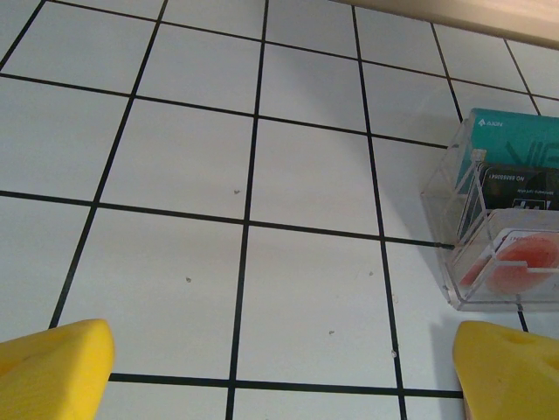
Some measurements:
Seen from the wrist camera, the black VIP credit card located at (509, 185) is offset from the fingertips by 6 inches to the right.
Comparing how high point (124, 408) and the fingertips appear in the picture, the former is lower.
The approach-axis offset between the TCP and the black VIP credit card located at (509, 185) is 6 inches.
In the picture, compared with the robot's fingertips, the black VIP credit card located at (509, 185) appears higher.
